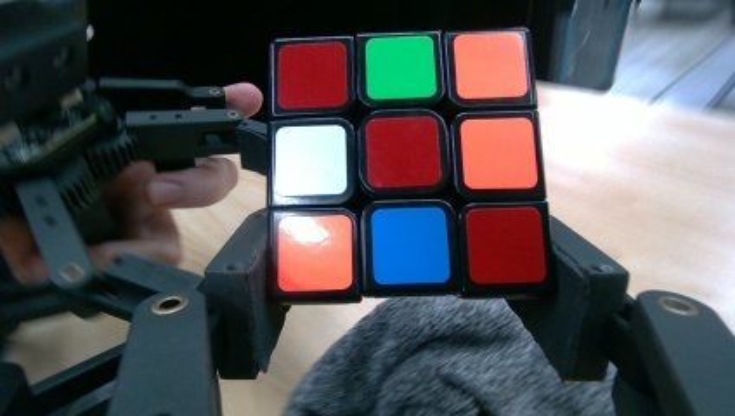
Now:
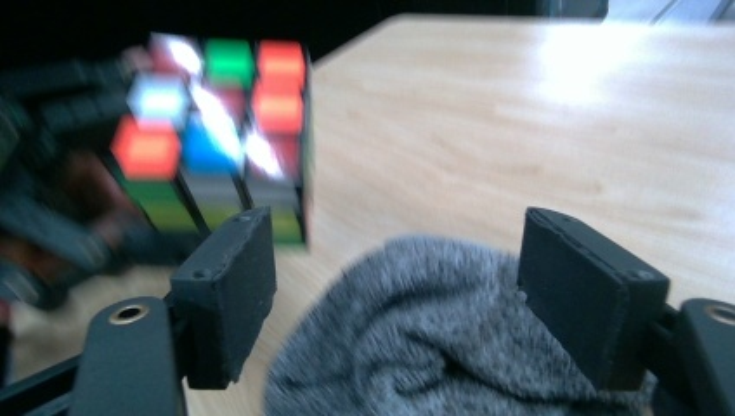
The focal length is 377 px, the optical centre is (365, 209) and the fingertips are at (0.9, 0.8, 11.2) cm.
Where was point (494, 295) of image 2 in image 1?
[528, 352]
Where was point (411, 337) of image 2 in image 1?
[448, 382]
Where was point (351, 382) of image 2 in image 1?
out of view
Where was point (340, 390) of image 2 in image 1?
out of view
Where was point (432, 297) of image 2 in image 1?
[467, 344]
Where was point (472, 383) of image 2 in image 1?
out of view
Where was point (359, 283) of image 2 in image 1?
[393, 317]
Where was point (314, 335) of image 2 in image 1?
[340, 365]
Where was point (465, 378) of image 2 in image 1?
out of view
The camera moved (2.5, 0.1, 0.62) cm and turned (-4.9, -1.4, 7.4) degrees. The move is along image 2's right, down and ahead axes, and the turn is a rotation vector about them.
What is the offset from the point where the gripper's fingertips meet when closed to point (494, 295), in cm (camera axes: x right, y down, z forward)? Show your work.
In image 1: (528, 352)
Lens distortion: small
Corrected for the turn = (528, 352) rotated by (4.9, 1.4, -7.4) degrees = (549, 296)
Parallax in x = 549 - 494 = 55 px
Pixels from centre = 549 - 365 = 184 px
Depth = (focal length * move right - pixels from centre * move ahead) / parallax = (377 * 2.5 - 184 * 0.62) / 55 = (942.5 - 114.08) / 55 = 828.42 / 55 = 15.1 cm
Right of the camera = (x - centre x) * depth / focal length = (494 - 365) * 15.1 / 377 = 5.2 cm
Down from the camera = (y - centre y) * depth / focal length = (295 - 209) * 15.1 / 377 = 3.4 cm
From the fingertips = (right, down, depth) - fingertips = (5.2, 3.4, 15.1) - (0.9, 0.8, 11.2) = (4.3, 2.6, 3.9) cm
Would closing now pinch that exact spot? no
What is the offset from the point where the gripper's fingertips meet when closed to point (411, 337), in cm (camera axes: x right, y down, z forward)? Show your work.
In image 1: (448, 382)
Lens distortion: small
Corrected for the turn = (448, 382) rotated by (4.9, 1.4, -7.4) degrees = (474, 333)
Parallax in x = 474 - 411 = 63 px
Pixels from centre = 474 - 365 = 109 px
Depth = (focal length * move right - pixels from centre * move ahead) / parallax = (377 * 2.5 - 109 * 0.62) / 63 = (942.5 - 67.58) / 63 = 874.92 / 63 = 13.9 cm
Right of the camera = (x - centre x) * depth / focal length = (411 - 365) * 13.9 / 377 = 1.7 cm
Down from the camera = (y - centre y) * depth / focal length = (337 - 209) * 13.9 / 377 = 4.7 cm
From the fingertips = (right, down, depth) - fingertips = (1.7, 4.7, 13.9) - (0.9, 0.8, 11.2) = (0.8, 3.9, 2.7) cm
Would closing now pinch that exact spot? no
